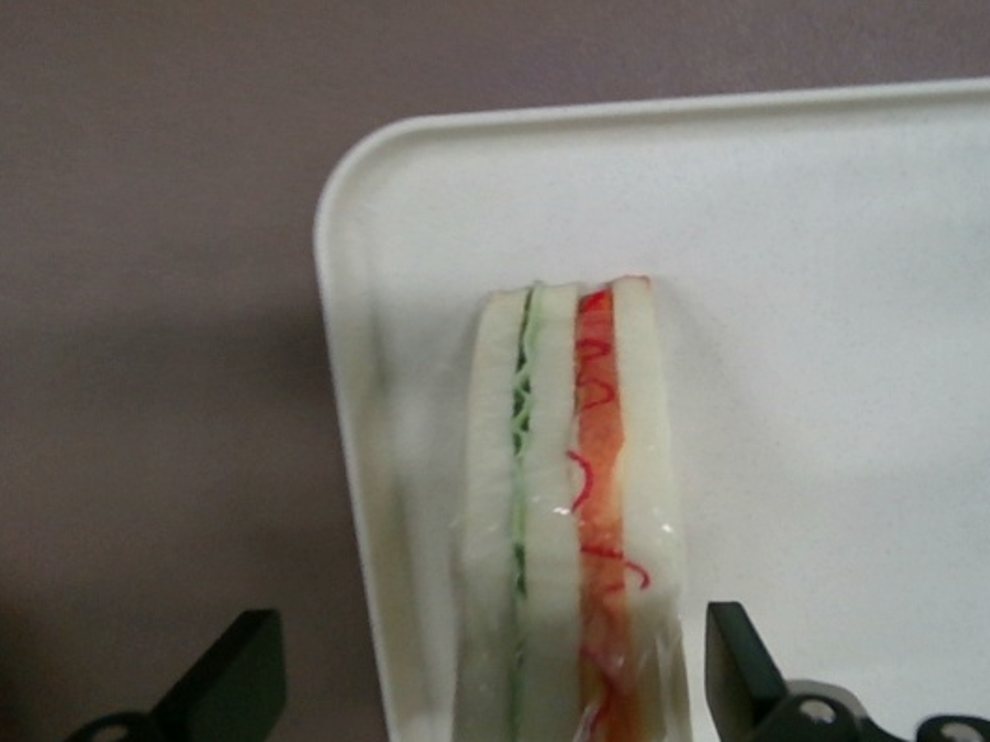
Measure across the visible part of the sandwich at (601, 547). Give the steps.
Physical size: about 4.8 cm
Edge pixels: (462, 547), (682, 547)
Apparent size = 682 - 462 = 220 px
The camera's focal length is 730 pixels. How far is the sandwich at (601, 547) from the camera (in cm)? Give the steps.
Distance = focal length * physical size / apparent size = 730 * 4.8 / 220 = 15.9 cm
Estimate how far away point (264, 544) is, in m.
0.23
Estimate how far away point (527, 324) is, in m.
0.20
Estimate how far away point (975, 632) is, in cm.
23.7
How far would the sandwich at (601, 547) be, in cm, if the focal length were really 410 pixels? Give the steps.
Distance = focal length * physical size / apparent size = 410 * 4.8 / 220 = 8.9 cm
